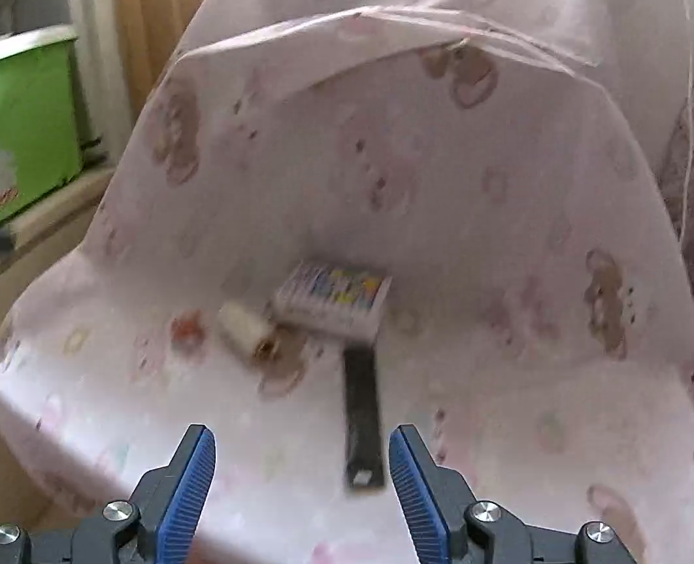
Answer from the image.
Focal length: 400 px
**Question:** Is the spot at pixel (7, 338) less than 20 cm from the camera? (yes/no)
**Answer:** no

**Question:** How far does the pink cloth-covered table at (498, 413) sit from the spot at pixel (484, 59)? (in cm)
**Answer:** As the crow flies, the spot at pixel (484, 59) to the pink cloth-covered table at (498, 413) is 22 cm.

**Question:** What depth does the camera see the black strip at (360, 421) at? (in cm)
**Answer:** Measured from the camera, the black strip at (360, 421) is 22 cm away.

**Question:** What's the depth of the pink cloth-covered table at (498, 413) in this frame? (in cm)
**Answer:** The pink cloth-covered table at (498, 413) lies at roughly 23 cm from the camera.

